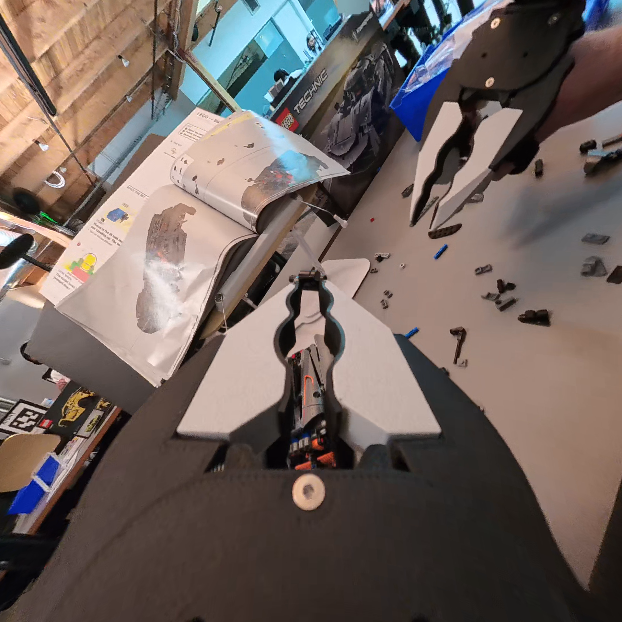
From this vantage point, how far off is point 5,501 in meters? 1.718 meters
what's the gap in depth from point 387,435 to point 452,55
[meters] 0.390 meters
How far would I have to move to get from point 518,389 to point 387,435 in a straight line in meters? 0.229 meters
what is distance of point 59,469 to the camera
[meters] 1.585 meters
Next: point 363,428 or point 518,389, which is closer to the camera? point 363,428
